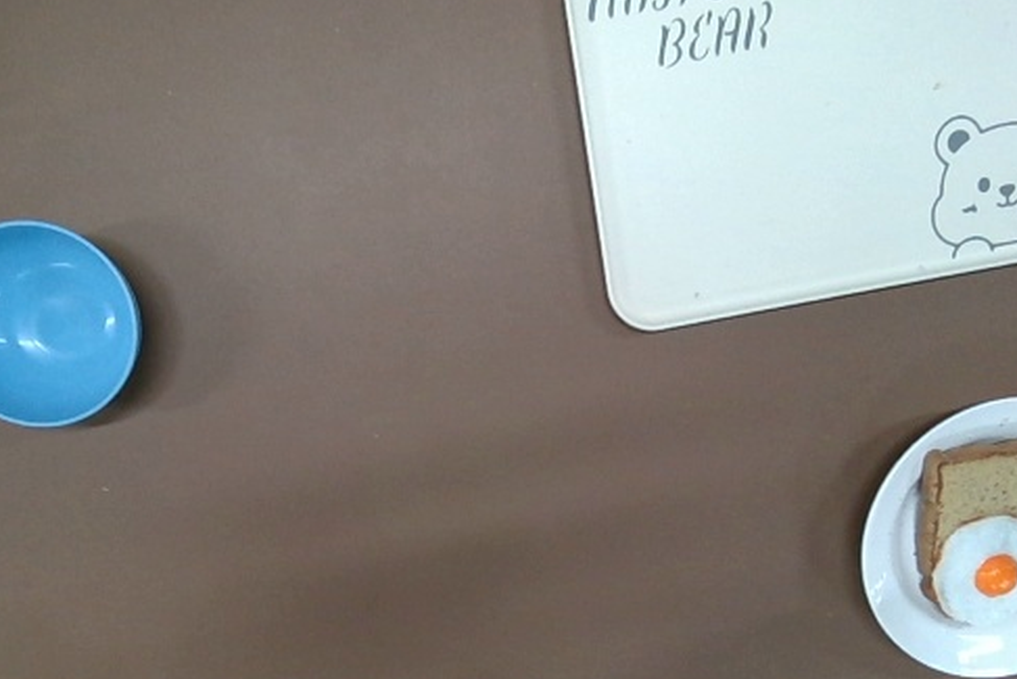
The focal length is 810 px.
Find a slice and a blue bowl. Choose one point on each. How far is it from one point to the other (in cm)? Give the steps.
Slice: pixel (1015, 477), depth ≈ 56.6 cm
Blue bowl: pixel (32, 314), depth ≈ 56.6 cm
Offset in the image plane ≈ 70.3 cm
Depth offset = 56.6 - 56.6 = 0.0 cm
Straight-line distance = √(offset in the image plane² + depth offset²) = √(70.3² + 0.0²) = 70.3 cm
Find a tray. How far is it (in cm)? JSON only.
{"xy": [825, 115], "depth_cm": 57.0}
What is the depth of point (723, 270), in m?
0.59
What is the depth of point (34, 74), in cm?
54.8
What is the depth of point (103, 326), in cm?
56.8
